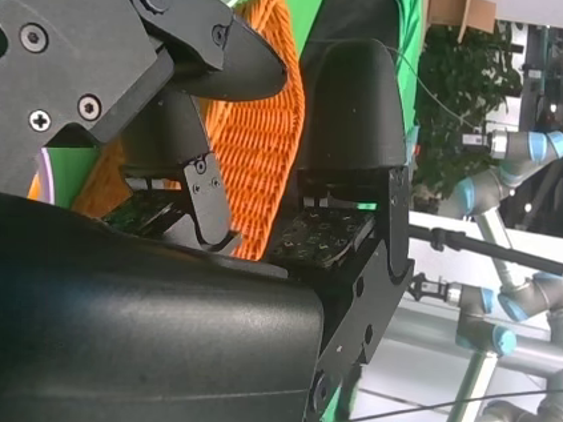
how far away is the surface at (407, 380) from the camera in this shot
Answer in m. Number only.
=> 1.95
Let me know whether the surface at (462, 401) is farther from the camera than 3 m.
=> No
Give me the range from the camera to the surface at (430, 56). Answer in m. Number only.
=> 4.55
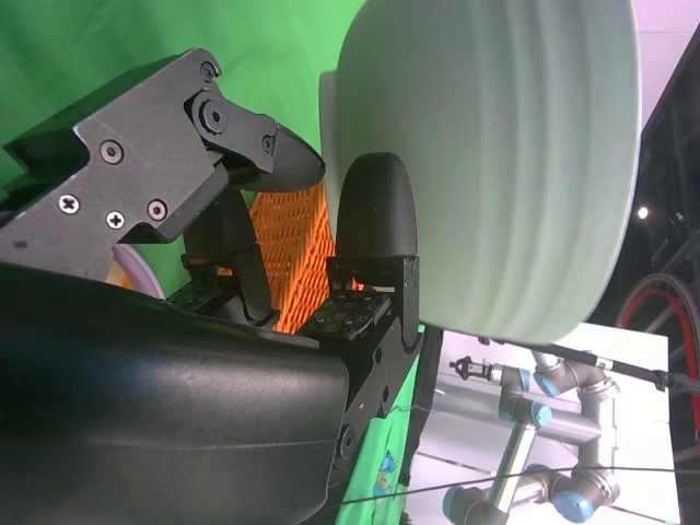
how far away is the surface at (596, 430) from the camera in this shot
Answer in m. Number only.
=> 1.58
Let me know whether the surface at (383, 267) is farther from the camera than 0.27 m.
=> No
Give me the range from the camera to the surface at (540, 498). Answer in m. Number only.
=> 1.53
